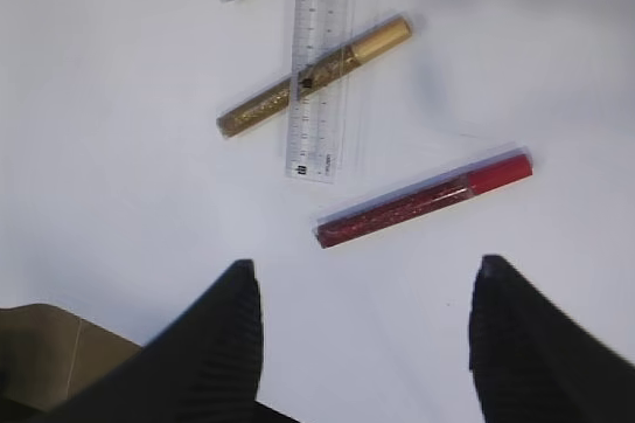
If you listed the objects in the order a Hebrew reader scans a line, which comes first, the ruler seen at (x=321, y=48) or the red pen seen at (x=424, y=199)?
the red pen
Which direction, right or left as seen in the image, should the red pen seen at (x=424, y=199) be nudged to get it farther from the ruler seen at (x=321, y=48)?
right
